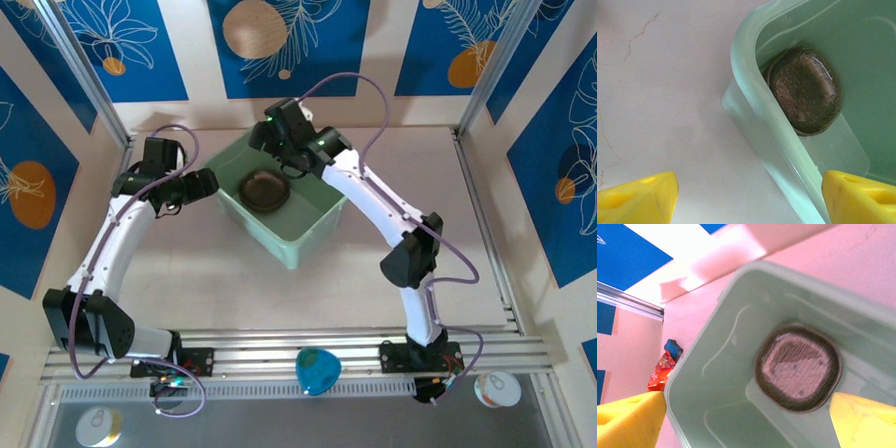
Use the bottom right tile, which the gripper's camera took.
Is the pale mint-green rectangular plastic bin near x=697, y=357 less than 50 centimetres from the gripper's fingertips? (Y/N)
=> Y.
